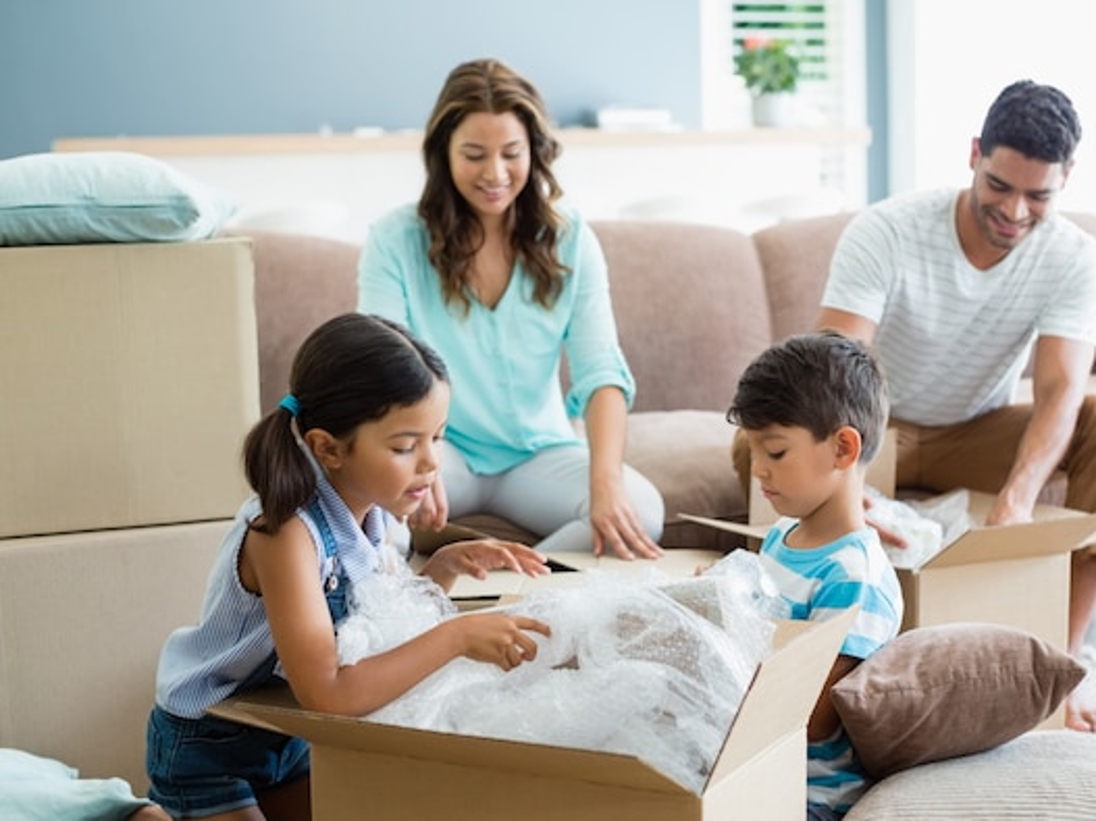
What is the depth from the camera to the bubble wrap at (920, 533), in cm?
254.5
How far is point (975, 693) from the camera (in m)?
1.76
